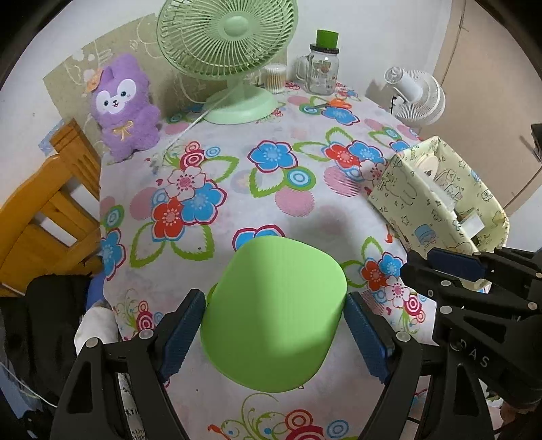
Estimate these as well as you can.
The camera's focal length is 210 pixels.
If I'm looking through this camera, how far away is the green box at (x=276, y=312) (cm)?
Approximately 10.6 centimeters

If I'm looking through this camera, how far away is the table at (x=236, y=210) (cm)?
Approximately 27.9 centimeters

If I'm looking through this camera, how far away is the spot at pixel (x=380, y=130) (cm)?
Approximately 38.1 centimeters

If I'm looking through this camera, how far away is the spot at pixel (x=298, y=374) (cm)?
Approximately 9.2 centimeters

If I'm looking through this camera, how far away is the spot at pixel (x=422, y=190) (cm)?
Approximately 18.6 centimeters

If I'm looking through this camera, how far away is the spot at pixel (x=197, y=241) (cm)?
Approximately 25.9 centimeters

